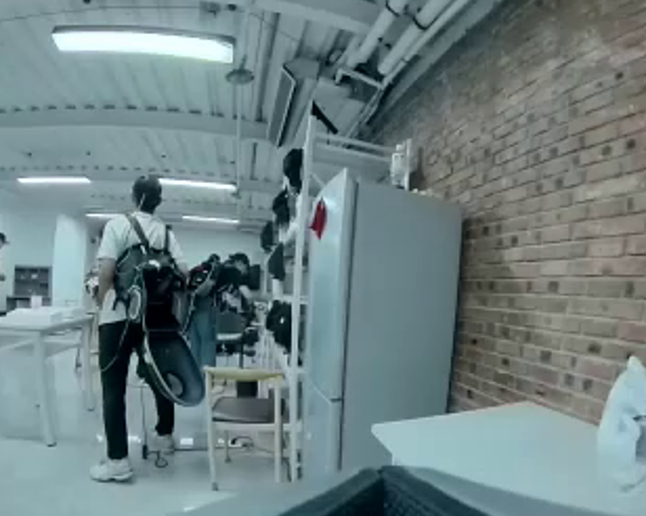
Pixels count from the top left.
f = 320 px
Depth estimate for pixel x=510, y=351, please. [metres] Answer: Approximately 0.987 metres.
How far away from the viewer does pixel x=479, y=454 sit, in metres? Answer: Approximately 0.543 metres.
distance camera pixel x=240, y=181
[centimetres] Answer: Approximately 447.5 centimetres.
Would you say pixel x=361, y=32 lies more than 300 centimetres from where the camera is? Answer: No.
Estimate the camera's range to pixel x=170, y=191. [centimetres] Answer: Approximately 440.7 centimetres.
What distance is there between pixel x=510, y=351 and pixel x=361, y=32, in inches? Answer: Approximately 78.8 inches.
